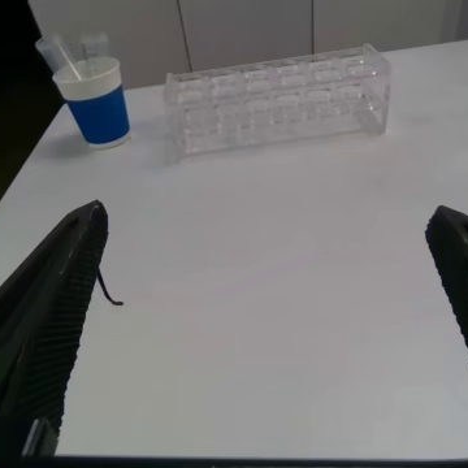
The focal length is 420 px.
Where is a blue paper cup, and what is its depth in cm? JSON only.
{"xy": [92, 95], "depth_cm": 47.9}
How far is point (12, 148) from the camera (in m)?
2.388
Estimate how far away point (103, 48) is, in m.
0.493
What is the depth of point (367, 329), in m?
0.283
